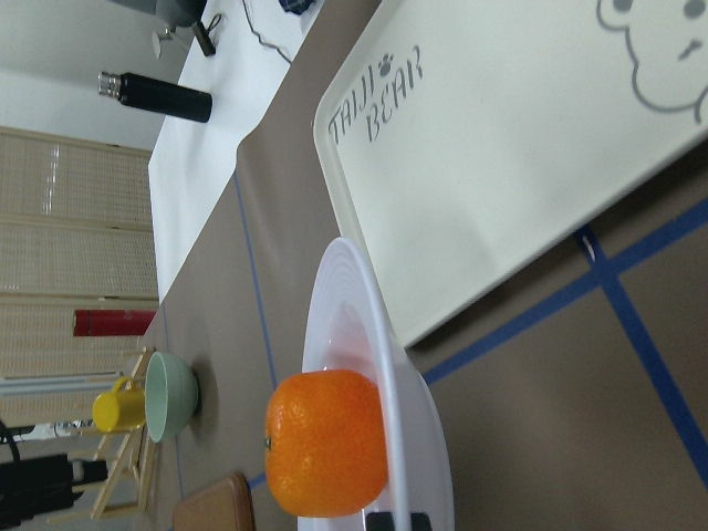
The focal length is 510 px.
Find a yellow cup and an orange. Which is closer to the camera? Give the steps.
Yellow cup: at (118, 408), depth: about 88.7 cm
Orange: at (325, 441), depth: about 19.0 cm
Depths: 19.0 < 88.7
Closer to the camera: orange
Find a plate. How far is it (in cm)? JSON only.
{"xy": [347, 336], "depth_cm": 26.3}
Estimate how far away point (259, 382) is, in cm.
62.3
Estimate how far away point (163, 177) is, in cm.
148.1
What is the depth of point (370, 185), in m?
0.450
